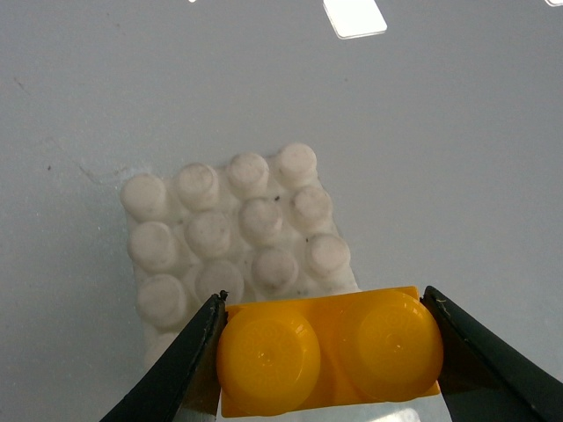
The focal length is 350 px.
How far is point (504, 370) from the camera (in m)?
0.068
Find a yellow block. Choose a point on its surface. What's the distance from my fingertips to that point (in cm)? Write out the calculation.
Where the fingertips would meet: at (312, 289), depth: about 10.2 cm
Yellow block: at (366, 346), depth: about 8.2 cm
Forward = object depth - fingertip depth = 8.2 - 10.2 = -2.0 cm
Right of the fingertips: about 1.1 cm
Down from the fingertips: about 0.9 cm
Straight-line distance = sqrt(forward^2 + right^2 + down^2) = sqrt((-2.0)^2 + 1.1^2 + 0.9^2) = 2.5 cm
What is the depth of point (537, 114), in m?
0.282
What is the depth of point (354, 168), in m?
0.249
